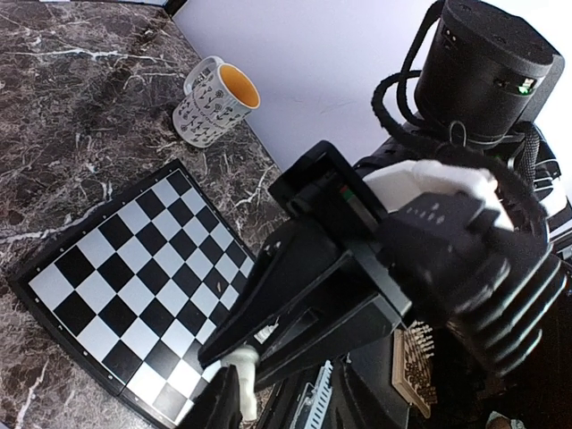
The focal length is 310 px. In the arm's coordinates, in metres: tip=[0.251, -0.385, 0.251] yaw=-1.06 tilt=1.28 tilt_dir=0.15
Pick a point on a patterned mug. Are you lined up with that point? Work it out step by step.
Patterned mug: at (221, 94)
Going straight down, the gripper lands at: (285, 378)
Offset right in the picture ~ 0.015 m (as if seen from straight overhead; perspective puts the point's pixel left of the landing spot)
Offset up in the picture ~ 0.365 m
Picture right, in the arm's axes = (cos(yaw), sin(yaw)) = (cos(-1.06), sin(-1.06)) = (0.489, -0.872)
Picture up, in the arm's axes = (-sin(yaw), cos(yaw)) = (0.872, 0.489)
Move = offset right * picture right + offset up * picture up = 0.015 * (0.489, -0.872) + 0.365 * (0.872, 0.489) = (0.326, 0.165) m
New position = tip + move = (0.251, -0.385) + (0.326, 0.165) = (0.577, -0.220) m
Distance to move = sqrt(0.326**2 + 0.165**2) = 0.365 m
Lined up (within 0.02 m)? 0.365 >= 0.02, so no
